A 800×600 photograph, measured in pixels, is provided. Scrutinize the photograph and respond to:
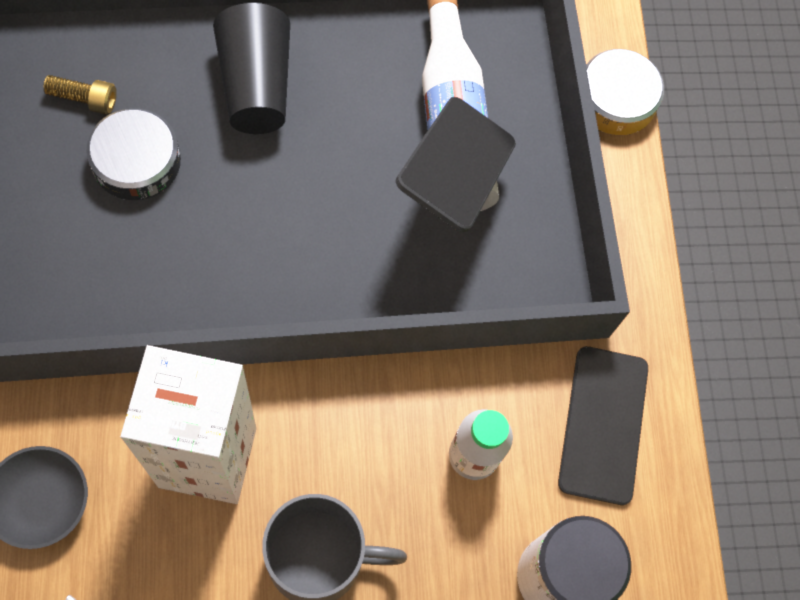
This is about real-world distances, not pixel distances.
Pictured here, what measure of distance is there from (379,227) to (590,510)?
33.2cm

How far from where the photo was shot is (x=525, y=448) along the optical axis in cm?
100.2

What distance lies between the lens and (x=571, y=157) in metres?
1.093

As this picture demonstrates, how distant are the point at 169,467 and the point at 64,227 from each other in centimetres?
30.5

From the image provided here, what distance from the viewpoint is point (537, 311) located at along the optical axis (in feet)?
3.177

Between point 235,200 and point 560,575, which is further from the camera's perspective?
point 235,200

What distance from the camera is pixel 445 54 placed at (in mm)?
1071

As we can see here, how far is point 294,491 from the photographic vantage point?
0.974 metres

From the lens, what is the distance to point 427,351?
1.027m

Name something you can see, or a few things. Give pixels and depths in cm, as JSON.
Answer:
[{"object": "cup", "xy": [254, 65], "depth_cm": 103.7}, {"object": "phone", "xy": [603, 426], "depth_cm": 100.6}]

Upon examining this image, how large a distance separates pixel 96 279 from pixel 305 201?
211 millimetres

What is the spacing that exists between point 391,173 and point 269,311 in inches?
7.34

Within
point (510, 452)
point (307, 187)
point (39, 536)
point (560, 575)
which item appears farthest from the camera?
point (307, 187)

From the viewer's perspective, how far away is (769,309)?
2.012 m

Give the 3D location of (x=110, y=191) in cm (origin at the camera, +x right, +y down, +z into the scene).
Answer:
(-27.6, -10.3, 104.4)

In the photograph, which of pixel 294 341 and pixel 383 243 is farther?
pixel 383 243

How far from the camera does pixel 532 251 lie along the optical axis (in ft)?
3.499

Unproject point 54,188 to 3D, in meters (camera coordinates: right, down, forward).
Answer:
(-0.332, -0.107, 1.054)
